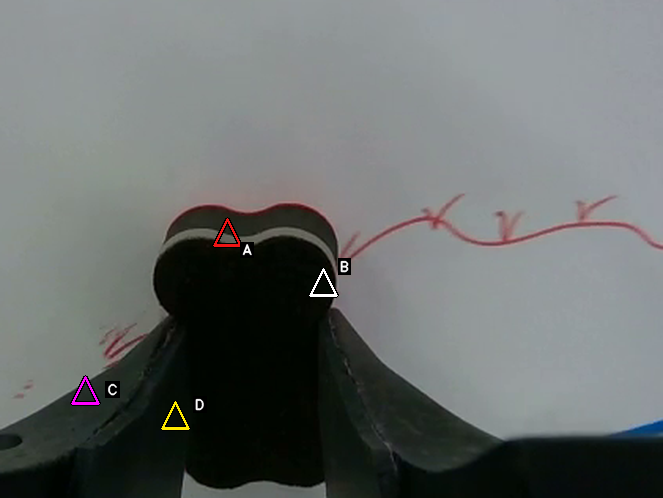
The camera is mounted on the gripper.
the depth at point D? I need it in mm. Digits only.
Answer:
121
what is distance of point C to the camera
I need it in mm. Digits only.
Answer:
96
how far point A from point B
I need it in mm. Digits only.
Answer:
23
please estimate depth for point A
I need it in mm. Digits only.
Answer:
131
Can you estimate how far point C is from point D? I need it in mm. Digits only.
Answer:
29
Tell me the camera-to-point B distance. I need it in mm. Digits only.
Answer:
131
